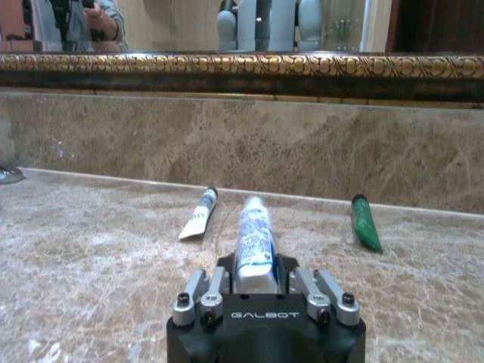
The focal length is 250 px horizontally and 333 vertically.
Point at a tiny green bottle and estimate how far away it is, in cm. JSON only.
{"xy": [364, 223], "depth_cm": 30.8}
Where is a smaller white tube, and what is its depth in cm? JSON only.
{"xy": [198, 215], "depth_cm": 31.9}
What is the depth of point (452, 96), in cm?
36.6
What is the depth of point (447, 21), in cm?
111.1
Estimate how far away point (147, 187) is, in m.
0.456
